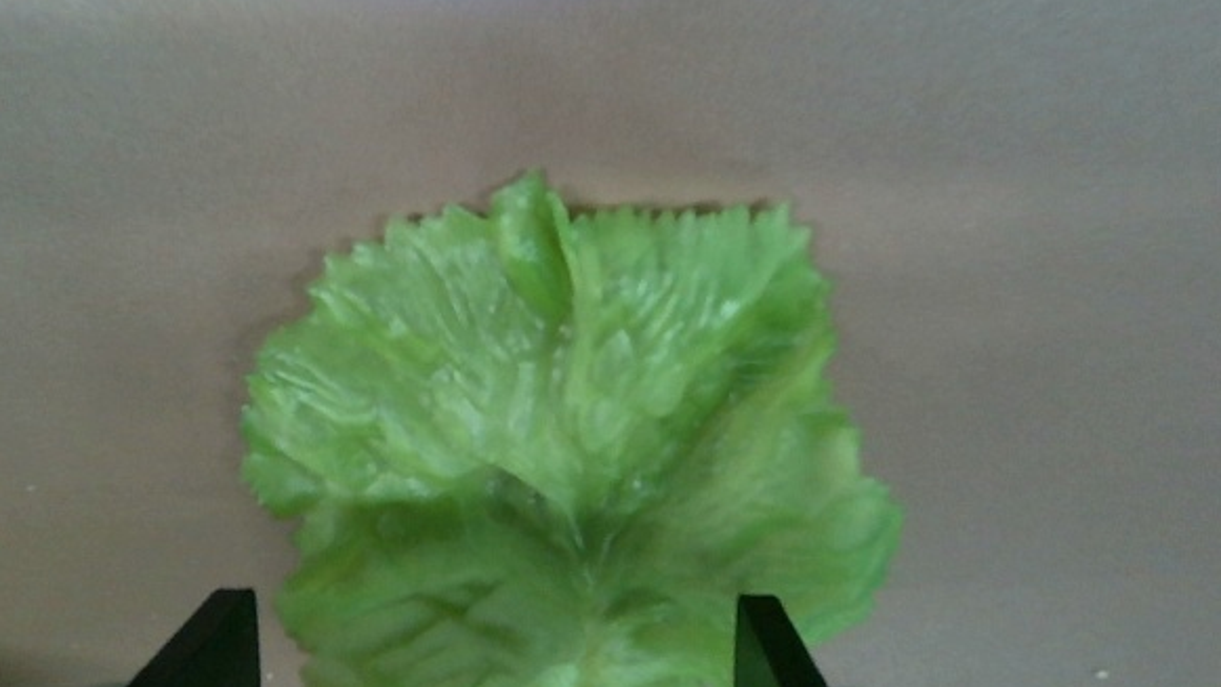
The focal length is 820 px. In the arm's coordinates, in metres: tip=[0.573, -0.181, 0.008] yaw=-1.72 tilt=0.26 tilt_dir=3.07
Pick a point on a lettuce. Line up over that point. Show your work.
Lettuce: at (545, 429)
Spot straight below the gripper: (504, 612)
Gap right in the image: about 0.009 m
Gap up in the image: about 0.043 m
Image right, in the arm's axes = (cos(yaw), sin(yaw)) = (cos(-1.72), sin(-1.72)) = (-0.149, -0.989)
Image up, in the arm's axes = (-sin(yaw), cos(yaw)) = (0.989, -0.149)
Move = gap right * image right + gap up * image up = 0.009 * (-0.149, -0.989) + 0.043 * (0.989, -0.149) = (0.041, -0.015) m
New position = tip + move = (0.573, -0.181) + (0.041, -0.015) = (0.614, -0.196) m
Length of the move = sqrt(0.041^2 + (-0.015)^2) = 0.044 m
Lined up to begin with (within 0.02 m)? 0.044 >= 0.02, so no
